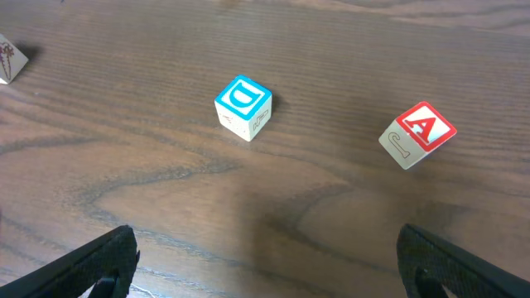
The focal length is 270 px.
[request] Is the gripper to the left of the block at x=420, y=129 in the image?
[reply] yep
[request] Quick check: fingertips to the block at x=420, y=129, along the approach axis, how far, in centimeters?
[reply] I'd say 9.1 cm.
